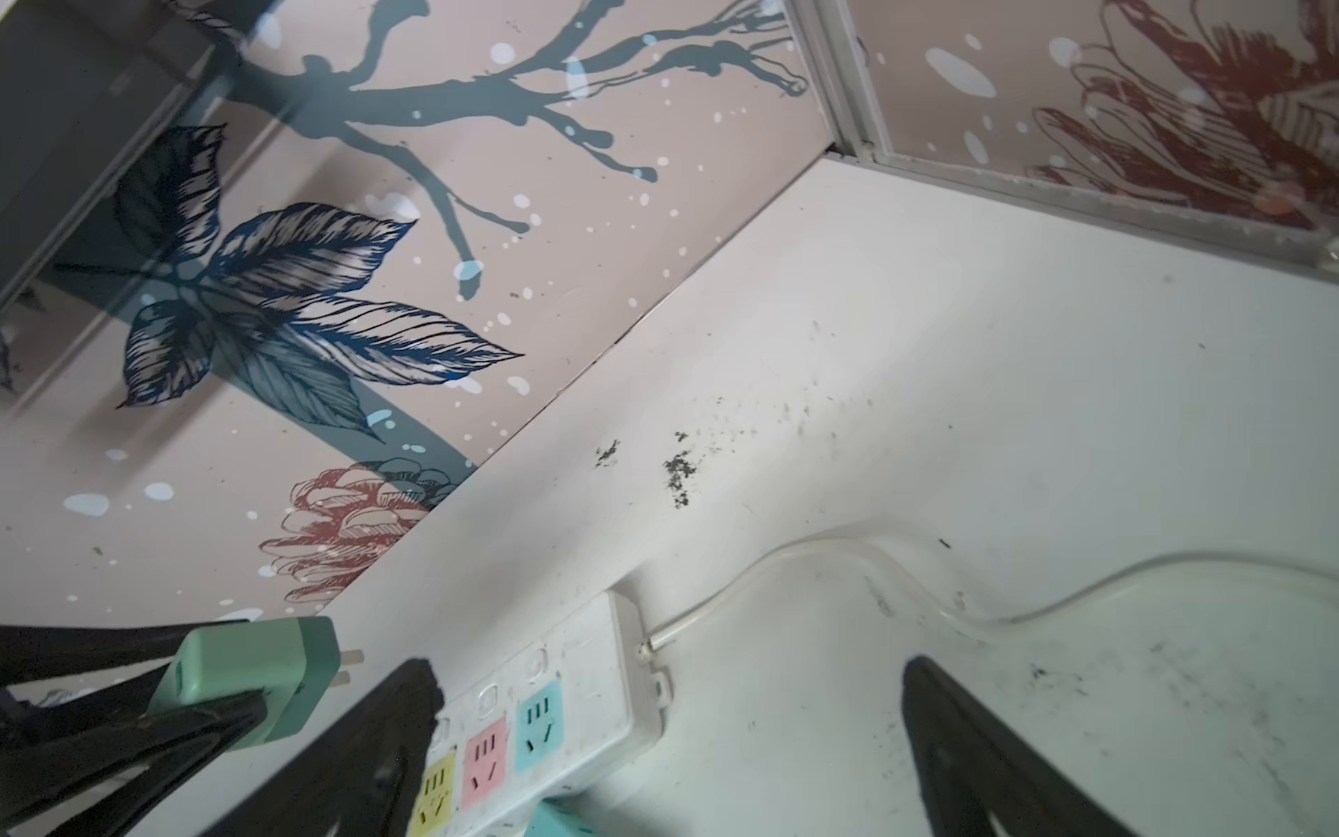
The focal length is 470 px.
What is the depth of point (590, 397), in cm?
49.2
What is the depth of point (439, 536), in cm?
51.3
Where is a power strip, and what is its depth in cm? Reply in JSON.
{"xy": [560, 716], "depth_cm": 25.4}
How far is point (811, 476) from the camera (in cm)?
28.4
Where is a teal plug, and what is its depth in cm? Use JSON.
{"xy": [281, 655], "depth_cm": 17.5}
